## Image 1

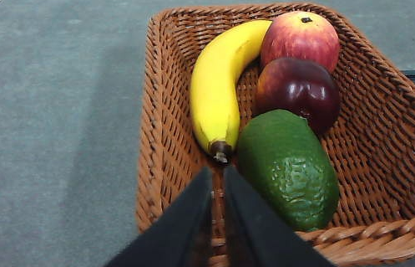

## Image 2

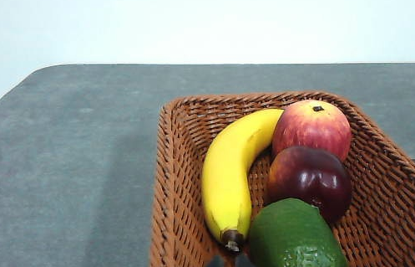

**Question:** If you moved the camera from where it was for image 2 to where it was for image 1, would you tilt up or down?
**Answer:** Down

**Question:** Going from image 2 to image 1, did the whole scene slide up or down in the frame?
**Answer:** Up

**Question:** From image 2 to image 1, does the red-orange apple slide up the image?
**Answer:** Yes

